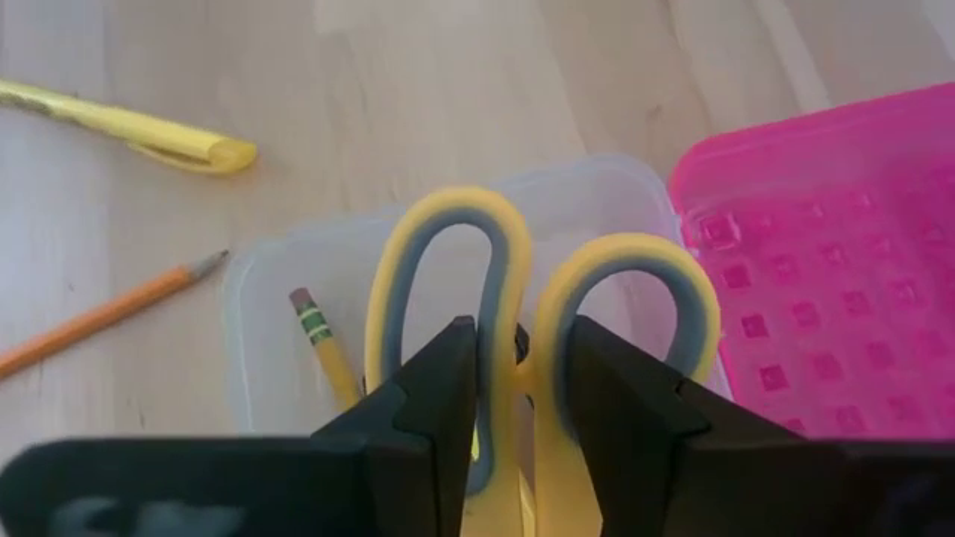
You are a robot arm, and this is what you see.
Q1. Suppose someone pokes the yellow pencil located at (x=326, y=346) so it slides right in the picture; does it go away from the centre or toward the centre of the frame?
A1. toward the centre

Q2. Is a rightward move in the image the correct choice for getting from the yellow pencil located at (x=326, y=346) to the yellow-handled scissors located at (x=508, y=269)?
A2. yes

Q3. If a torch held at the camera lights two identical objects, which ends up lit more weakly, the yellow pencil located at (x=326, y=346) or the yellow-handled scissors located at (x=508, y=269)?
A3. the yellow pencil

Q4. If the yellow pencil located at (x=326, y=346) is ranked as less distant from the camera than the yellow-handled scissors located at (x=508, y=269), is that ranking correct or wrong?
A4. wrong

